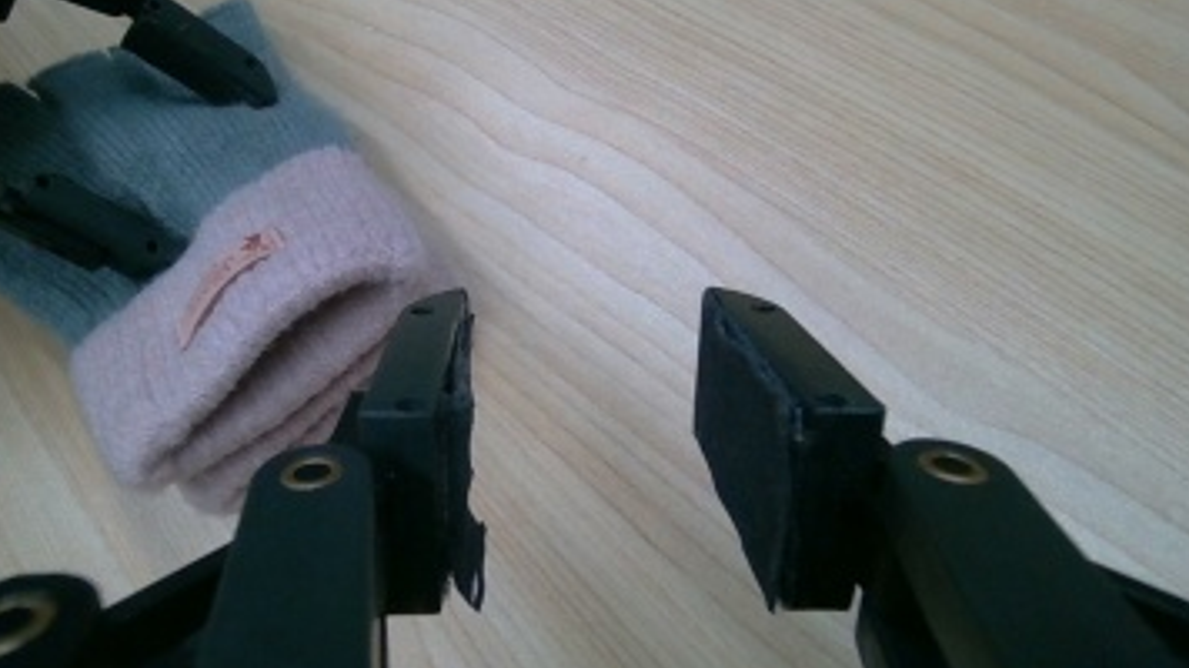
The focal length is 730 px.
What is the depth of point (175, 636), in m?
0.064
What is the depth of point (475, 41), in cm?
23.5
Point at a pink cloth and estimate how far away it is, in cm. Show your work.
Location: (222, 369)
Opposite edges: (117, 475), (394, 198)
Size in pixels = sqrt((394 - 117)^2 + (475 - 198)^2) = 392 px
True size ≈ 8.3 cm
Distance from the camera = focal length * true size / size in pixels = 730 * 8.3 / 392 = 15.5 cm
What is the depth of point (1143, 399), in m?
0.157
